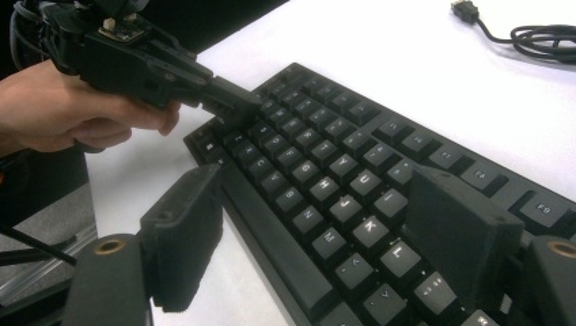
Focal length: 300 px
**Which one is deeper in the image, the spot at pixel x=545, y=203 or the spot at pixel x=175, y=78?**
The spot at pixel x=175, y=78

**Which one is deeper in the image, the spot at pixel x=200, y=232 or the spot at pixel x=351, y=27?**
The spot at pixel x=351, y=27

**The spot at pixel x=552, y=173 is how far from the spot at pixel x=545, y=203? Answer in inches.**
1.8 inches

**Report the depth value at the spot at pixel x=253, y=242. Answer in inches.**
6.7 inches

